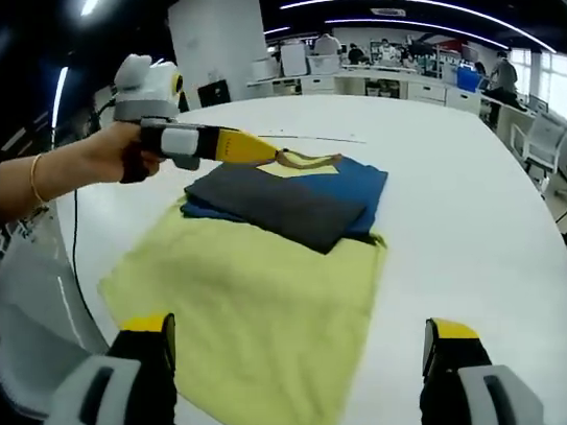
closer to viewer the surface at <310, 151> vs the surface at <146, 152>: The surface at <146, 152>
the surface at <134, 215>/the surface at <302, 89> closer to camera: The surface at <134, 215>
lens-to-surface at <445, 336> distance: 0.067 m
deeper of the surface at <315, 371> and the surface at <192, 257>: The surface at <192, 257>
